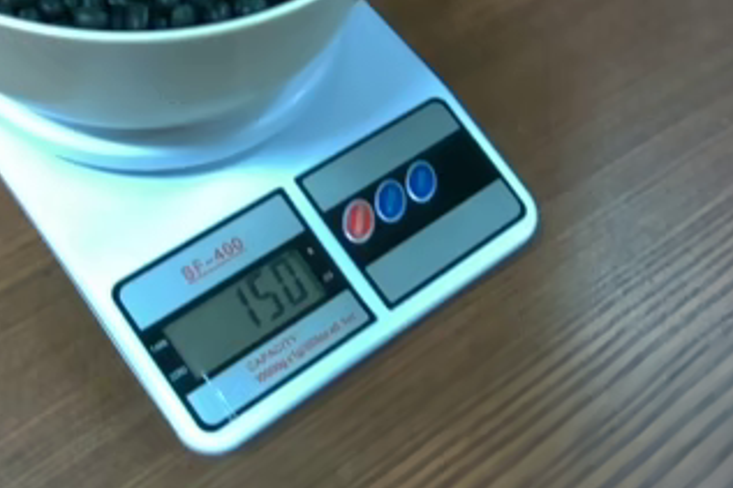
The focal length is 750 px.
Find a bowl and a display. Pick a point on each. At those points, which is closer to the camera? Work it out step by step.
Bowl: pixel (181, 77), depth ≈ 18.8 cm
Display: pixel (262, 301), depth ≈ 24.2 cm
Comparison: 18.8 < 24.2
Answer: bowl
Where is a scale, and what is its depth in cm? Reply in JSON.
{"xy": [262, 234], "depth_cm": 24.8}
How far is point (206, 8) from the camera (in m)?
0.234
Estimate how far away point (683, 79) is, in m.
0.326
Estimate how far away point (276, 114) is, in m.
0.250
